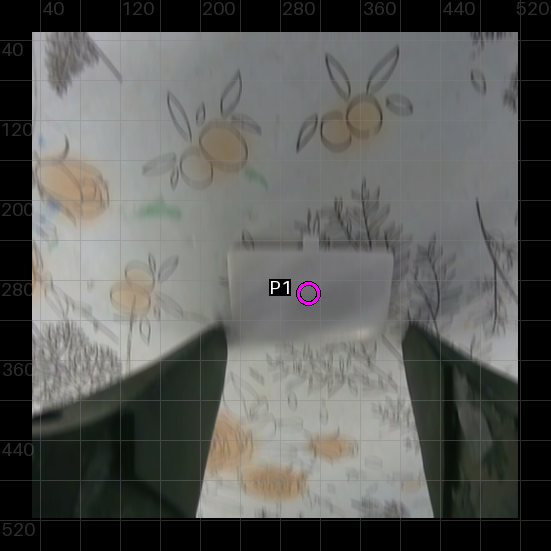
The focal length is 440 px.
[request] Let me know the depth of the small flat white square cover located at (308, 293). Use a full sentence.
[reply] Along the camera's viewing axis, the small flat white square cover located at (308, 293) is 137 mm out.
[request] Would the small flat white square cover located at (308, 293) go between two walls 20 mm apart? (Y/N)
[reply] N.
